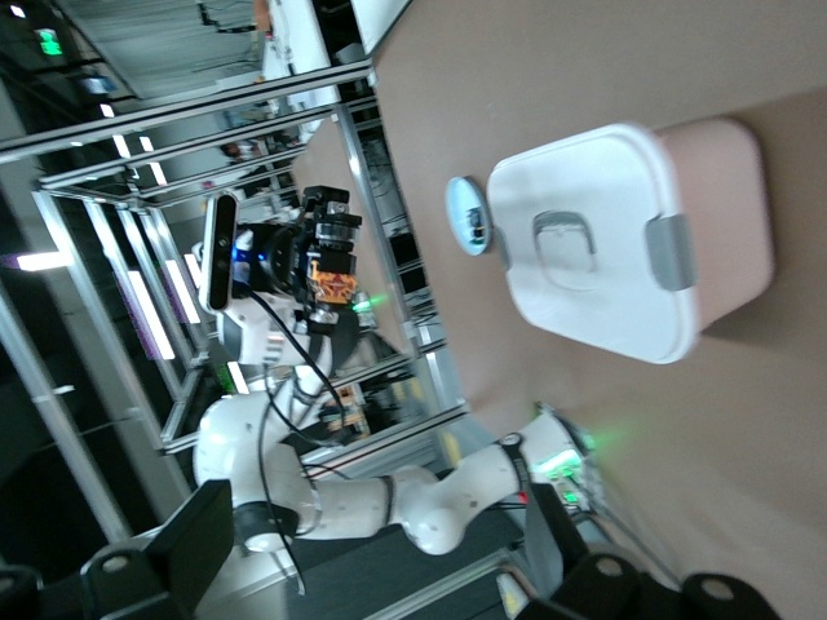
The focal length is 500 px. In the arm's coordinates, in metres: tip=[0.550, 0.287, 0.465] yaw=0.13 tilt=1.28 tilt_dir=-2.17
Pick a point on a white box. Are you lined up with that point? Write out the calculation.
White box: at (609, 246)
Spot straight below the gripper: right of the picture
Error right in the picture: about -0.197 m
Error up in the picture: about -0.194 m
Picture right, in the arm's axes = (cos(yaw), sin(yaw)) = (cos(0.13), sin(0.13)) = (0.992, 0.130)
Picture up, in the arm's axes = (-sin(yaw), cos(yaw)) = (-0.130, 0.992)
Move = error right * picture right + error up * picture up = -0.197 * (0.992, 0.130) + (-0.194) * (-0.130, 0.992) = (-0.170, -0.218) m
Goal = tip + move = (0.550, 0.287) + (-0.170, -0.218) = (0.380, 0.069) m
Length of the move = sqrt((-0.170)^2 + (-0.218)^2) = 0.276 m
Lined up (within 0.02 m)? 0.276 >= 0.02, so no
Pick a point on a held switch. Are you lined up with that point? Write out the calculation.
Held switch: at (328, 273)
Spot straight below the gripper: right of the picture
Error right in the picture: about -0.270 m
Error up in the picture: about -0.182 m
Picture right, in the arm's axes = (cos(yaw), sin(yaw)) = (cos(0.13), sin(0.13)) = (0.992, 0.130)
Picture up, in the arm's axes = (-sin(yaw), cos(yaw)) = (-0.130, 0.992)
Move = error right * picture right + error up * picture up = -0.270 * (0.992, 0.130) + (-0.182) * (-0.130, 0.992) = (-0.244, -0.216) m
Goal = tip + move = (0.550, 0.287) + (-0.244, -0.216) = (0.306, 0.071) m
Length of the move = sqrt((-0.244)^2 + (-0.216)^2) = 0.326 m
Lined up (within 0.02 m)? 0.326 >= 0.02, so no
